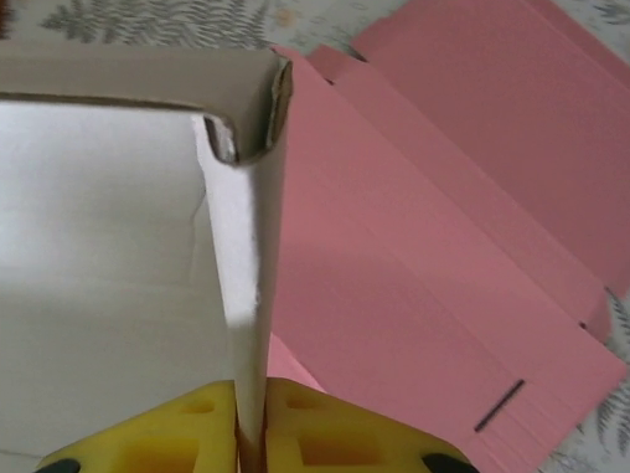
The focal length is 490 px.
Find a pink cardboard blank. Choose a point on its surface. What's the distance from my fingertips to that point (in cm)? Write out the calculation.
Where the fingertips would meet: at (249, 404), depth ≈ 9.3 cm
Pink cardboard blank: at (403, 312), depth ≈ 27.2 cm
Ahead = object depth - fingertip depth = 27.2 - 9.3 = 17.9 cm
Right of the fingertips ≈ 8.9 cm
Down from the fingertips ≈ 1.7 cm
Straight-line distance = √(ahead² + right² + down²) = √(17.9² + 8.9² + 1.7²) = 20.1 cm
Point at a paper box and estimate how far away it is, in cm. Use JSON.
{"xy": [31, 185], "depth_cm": 13.9}
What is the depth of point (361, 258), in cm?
27.8
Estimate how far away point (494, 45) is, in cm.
32.2
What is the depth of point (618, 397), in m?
0.288
